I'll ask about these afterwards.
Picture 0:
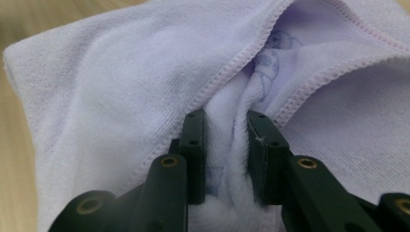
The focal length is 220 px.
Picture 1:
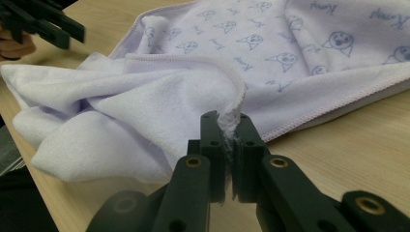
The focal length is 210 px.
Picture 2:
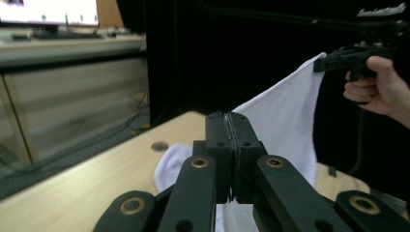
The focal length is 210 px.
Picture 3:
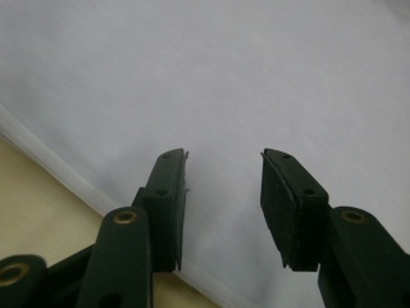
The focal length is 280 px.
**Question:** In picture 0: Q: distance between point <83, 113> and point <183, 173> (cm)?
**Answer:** 12.3

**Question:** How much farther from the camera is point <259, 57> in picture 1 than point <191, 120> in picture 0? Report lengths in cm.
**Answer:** 12.5

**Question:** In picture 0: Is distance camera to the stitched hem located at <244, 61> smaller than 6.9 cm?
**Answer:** no

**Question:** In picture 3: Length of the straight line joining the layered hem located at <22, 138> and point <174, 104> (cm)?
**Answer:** 8.7

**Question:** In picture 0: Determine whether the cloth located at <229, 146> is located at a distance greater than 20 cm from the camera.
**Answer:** no

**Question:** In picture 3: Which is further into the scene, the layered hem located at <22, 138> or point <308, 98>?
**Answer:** point <308, 98>

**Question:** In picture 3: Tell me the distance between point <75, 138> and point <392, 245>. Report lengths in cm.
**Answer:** 14.6

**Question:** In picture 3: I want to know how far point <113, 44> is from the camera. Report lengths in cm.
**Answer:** 18.5

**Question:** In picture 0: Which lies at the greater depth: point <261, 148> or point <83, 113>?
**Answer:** point <83, 113>

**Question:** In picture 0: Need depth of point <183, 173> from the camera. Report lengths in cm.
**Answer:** 6.7

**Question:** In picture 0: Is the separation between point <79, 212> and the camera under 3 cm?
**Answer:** no

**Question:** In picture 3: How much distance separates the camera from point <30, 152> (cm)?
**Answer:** 13.5

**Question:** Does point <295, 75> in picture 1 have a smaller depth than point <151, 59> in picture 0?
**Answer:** no

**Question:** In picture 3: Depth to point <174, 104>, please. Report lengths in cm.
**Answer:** 17.9

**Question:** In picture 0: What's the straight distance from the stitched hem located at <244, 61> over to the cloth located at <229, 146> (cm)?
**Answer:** 5.3

